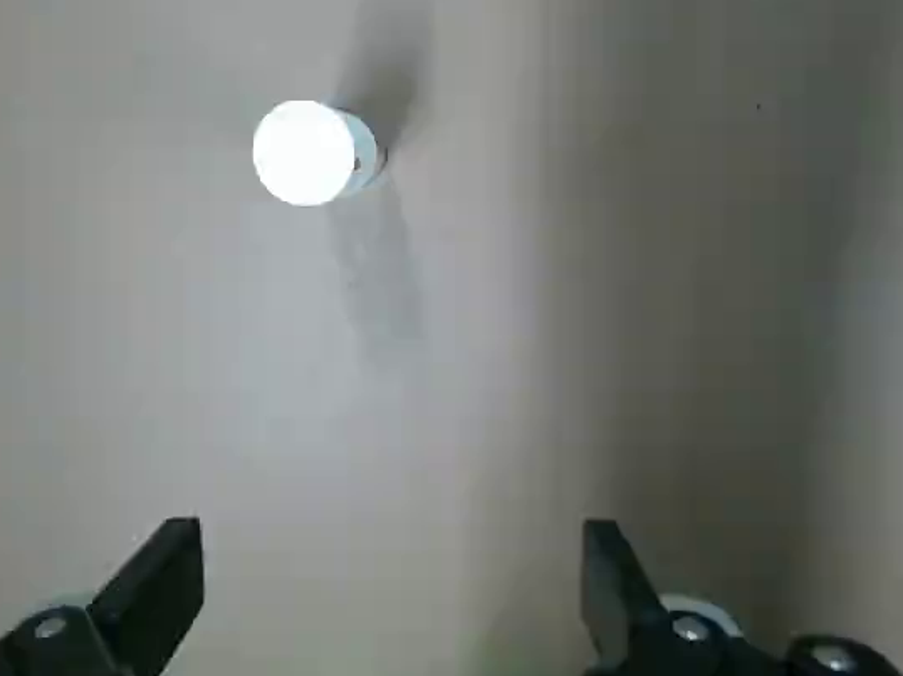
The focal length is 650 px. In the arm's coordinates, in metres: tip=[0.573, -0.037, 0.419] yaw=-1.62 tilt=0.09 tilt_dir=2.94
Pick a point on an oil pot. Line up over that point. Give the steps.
Oil pot: pixel (306, 153)
Going straight down, the gripper lands at: (436, 271)
Error right in the picture: about -0.071 m
Error up in the picture: about 0.096 m
Picture right, in the arm's axes = (cos(yaw), sin(yaw)) = (cos(-1.62), sin(-1.62)) = (-0.049, -0.999)
Picture up, in the arm's axes = (-sin(yaw), cos(yaw)) = (0.999, -0.049)
Move = error right * picture right + error up * picture up = -0.071 * (-0.049, -0.999) + 0.096 * (0.999, -0.049) = (0.099, 0.066) m
Target = tip + move = (0.573, -0.037) + (0.099, 0.066) = (0.672, 0.029) m
Distance to move = sqrt(0.099^2 + 0.066^2) = 0.119 m
Lined up to begin with (within 0.02 m)? 0.119 >= 0.02, so no
